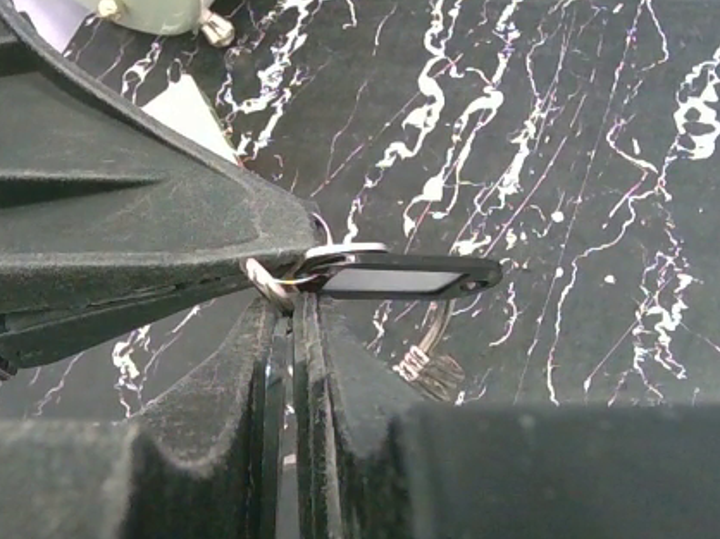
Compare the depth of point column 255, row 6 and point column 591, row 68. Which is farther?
point column 255, row 6

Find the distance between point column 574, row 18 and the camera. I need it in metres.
0.469

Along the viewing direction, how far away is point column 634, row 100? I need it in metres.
0.429

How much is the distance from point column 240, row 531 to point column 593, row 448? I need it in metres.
0.041

